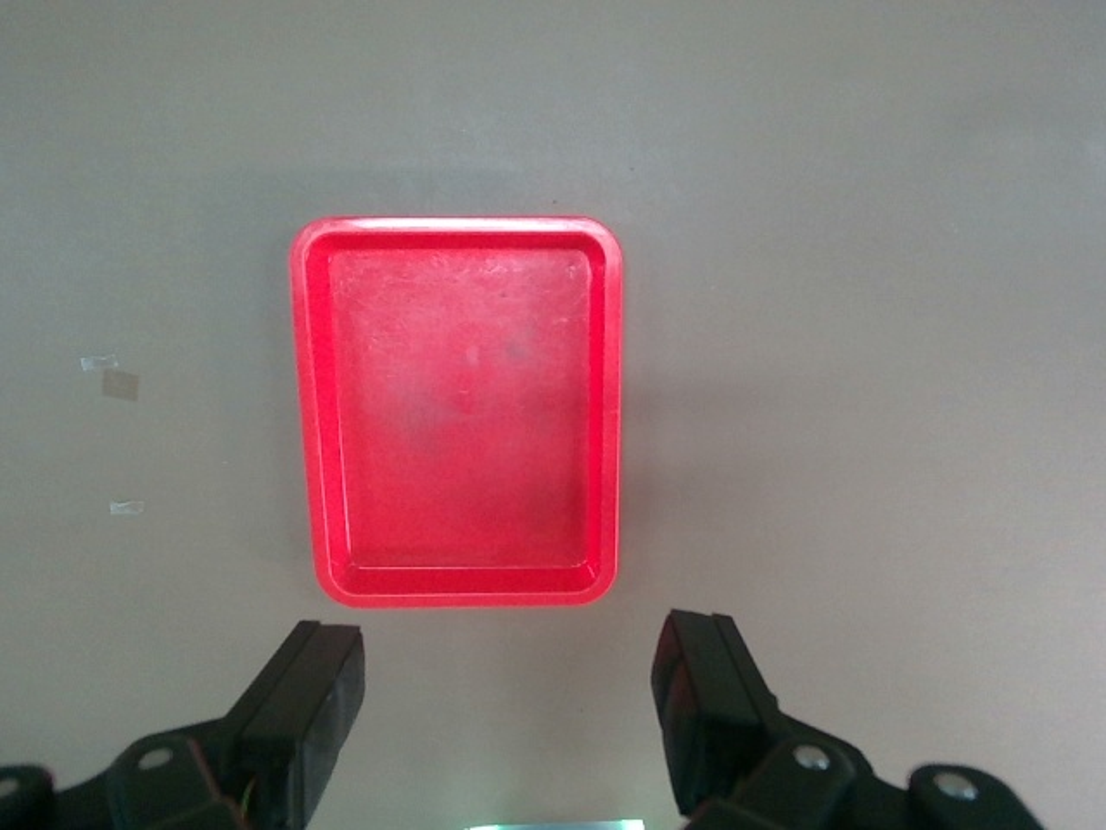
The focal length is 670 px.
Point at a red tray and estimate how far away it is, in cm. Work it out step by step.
Pixel: (458, 414)
Opposite edges: (456, 218), (456, 606)
Span in the image = 606 - 218 = 388 px
Actual span ≈ 33.1 cm
Depth = focal length * actual span / span in the image = 670 * 33.1 / 388 = 57.2 cm
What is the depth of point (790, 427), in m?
0.595
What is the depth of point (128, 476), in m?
0.591
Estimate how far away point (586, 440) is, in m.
0.592
